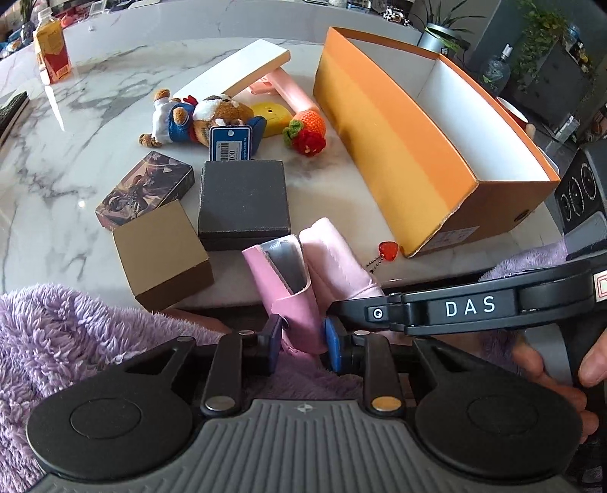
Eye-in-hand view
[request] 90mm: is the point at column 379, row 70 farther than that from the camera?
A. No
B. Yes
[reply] B. Yes
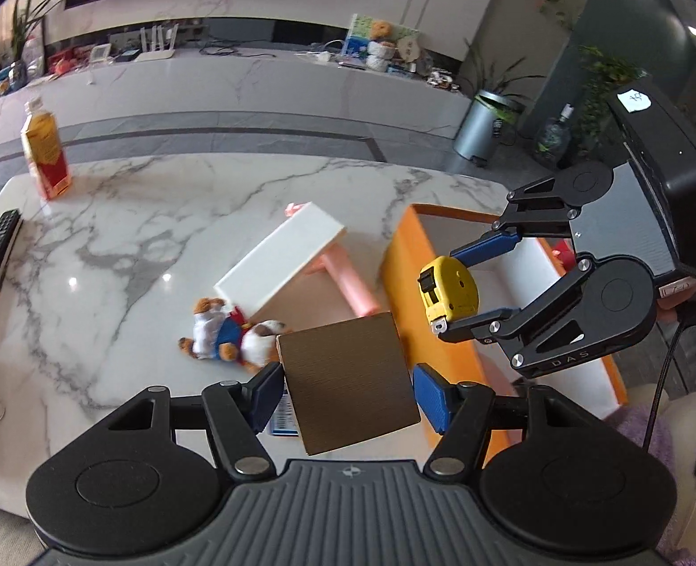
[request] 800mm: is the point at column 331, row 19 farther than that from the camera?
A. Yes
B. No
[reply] A. Yes
